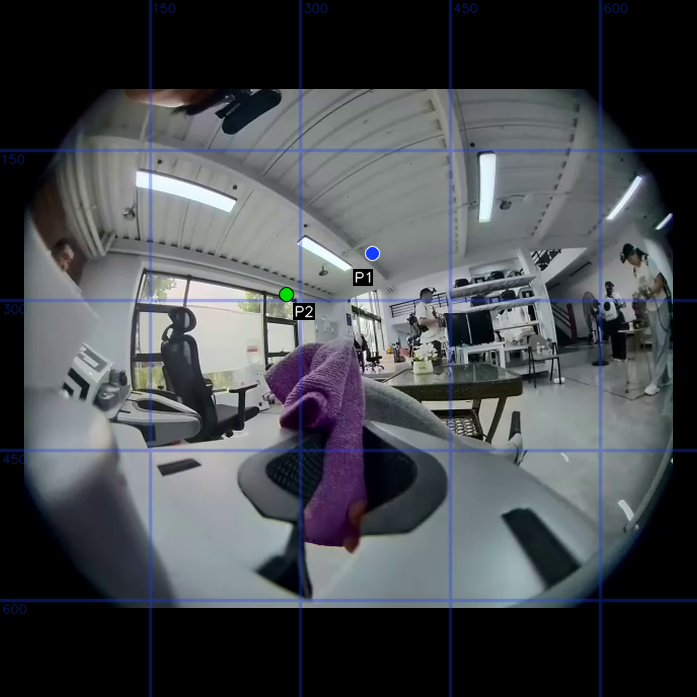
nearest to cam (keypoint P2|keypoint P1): keypoint P1
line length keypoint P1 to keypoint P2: 241 cm
